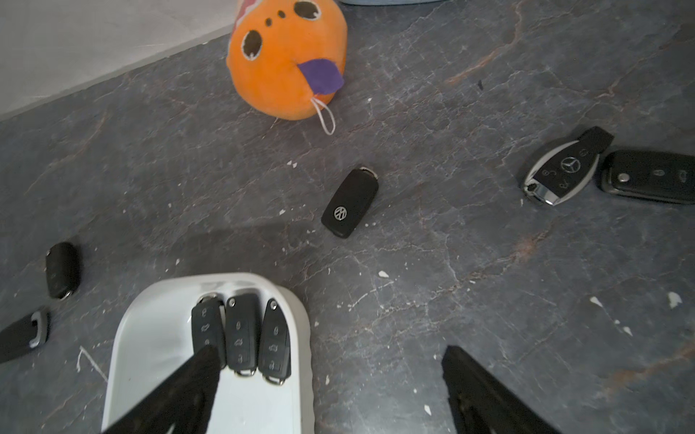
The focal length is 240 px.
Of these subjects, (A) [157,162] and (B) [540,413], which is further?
(A) [157,162]

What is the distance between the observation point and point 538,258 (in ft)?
0.662

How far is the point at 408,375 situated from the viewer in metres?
0.206

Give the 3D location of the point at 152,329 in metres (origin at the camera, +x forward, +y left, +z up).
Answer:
(0.225, 0.168, -0.097)

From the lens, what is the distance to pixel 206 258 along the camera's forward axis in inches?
10.82

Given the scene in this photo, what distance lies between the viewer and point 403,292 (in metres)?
0.220

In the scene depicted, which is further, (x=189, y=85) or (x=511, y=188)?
(x=189, y=85)

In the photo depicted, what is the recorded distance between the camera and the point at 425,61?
0.262m

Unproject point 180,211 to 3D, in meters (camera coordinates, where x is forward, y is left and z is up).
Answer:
(0.296, 0.187, 0.006)

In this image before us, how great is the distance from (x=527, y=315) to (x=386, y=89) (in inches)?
9.33

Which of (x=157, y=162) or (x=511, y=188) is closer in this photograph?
(x=511, y=188)

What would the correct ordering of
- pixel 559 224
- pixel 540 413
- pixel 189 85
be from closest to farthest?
1. pixel 540 413
2. pixel 559 224
3. pixel 189 85

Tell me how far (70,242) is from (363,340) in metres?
0.391

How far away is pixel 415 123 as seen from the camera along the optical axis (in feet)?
0.822

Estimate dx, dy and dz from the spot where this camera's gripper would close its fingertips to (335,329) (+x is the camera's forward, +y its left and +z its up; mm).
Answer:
(132, 0, -47)

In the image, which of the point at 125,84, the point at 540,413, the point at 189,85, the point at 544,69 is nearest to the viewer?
the point at 540,413

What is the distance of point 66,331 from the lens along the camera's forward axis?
301mm

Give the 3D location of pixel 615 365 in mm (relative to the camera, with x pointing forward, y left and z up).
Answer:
(177, -205, -101)

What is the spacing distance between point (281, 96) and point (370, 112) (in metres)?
0.100

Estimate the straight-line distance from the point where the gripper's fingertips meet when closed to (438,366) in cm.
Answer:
15.2

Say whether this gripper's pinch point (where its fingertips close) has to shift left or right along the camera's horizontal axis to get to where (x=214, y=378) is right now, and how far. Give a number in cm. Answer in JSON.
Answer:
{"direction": "left", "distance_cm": 4.5}

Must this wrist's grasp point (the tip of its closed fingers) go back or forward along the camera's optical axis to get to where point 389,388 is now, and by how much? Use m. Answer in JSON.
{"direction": "forward", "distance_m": 0.112}

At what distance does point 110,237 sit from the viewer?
1.034 feet

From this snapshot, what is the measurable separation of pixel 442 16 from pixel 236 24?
0.713ft

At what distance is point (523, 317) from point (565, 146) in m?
0.137

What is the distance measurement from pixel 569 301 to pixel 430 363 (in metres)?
0.118

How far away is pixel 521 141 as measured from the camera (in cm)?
22.3
